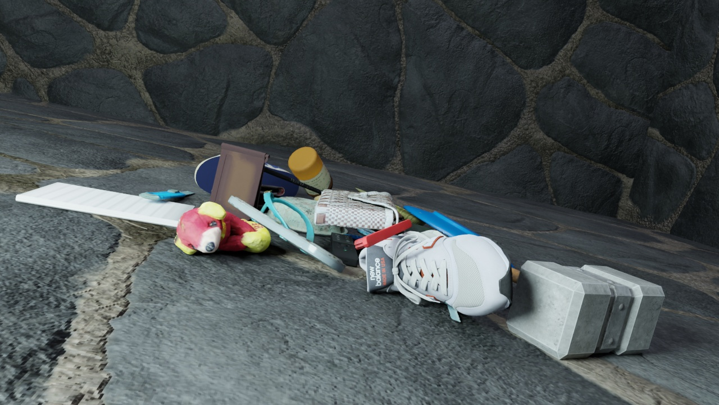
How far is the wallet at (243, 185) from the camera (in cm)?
86.8
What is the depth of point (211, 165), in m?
1.041
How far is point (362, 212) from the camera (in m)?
0.991
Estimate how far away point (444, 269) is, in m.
0.558
